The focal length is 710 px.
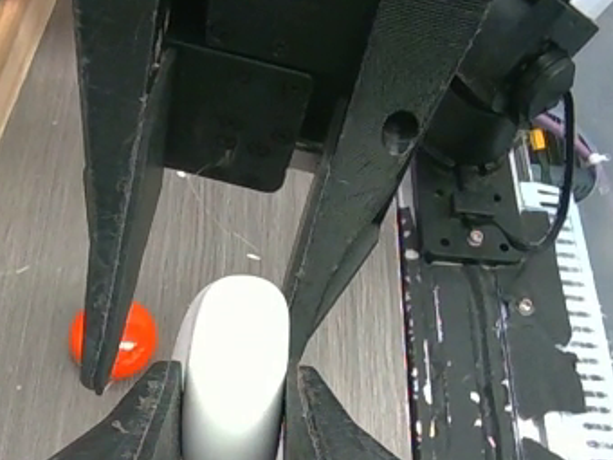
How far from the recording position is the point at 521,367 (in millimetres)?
440

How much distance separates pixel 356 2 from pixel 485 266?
1.105 ft

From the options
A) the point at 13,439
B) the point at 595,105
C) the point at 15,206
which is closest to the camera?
the point at 13,439

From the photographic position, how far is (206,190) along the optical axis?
1.560ft

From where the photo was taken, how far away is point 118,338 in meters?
0.170

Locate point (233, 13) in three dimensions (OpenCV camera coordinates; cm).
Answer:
(-1.8, -5.1, 17.3)

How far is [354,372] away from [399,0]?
301 mm

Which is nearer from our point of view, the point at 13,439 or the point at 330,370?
the point at 13,439

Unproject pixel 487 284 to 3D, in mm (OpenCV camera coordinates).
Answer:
(116, 36, 471)

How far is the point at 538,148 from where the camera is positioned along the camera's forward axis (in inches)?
21.55

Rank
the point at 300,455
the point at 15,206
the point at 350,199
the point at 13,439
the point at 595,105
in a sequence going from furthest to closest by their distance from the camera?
the point at 595,105, the point at 15,206, the point at 13,439, the point at 350,199, the point at 300,455

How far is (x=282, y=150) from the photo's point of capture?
0.204m

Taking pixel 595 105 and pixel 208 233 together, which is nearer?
pixel 208 233

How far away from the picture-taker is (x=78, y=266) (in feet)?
1.404

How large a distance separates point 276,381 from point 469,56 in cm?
32.2

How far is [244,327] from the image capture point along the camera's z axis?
0.470ft

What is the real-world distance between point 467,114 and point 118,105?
1.133ft

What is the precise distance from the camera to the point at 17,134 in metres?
0.476

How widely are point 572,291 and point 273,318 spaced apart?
0.377m

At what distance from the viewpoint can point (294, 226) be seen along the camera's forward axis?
1.546 feet

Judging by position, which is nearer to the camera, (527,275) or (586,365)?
(586,365)

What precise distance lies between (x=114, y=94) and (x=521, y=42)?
0.302 meters

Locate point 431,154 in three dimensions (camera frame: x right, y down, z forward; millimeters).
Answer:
(85, -51, 506)
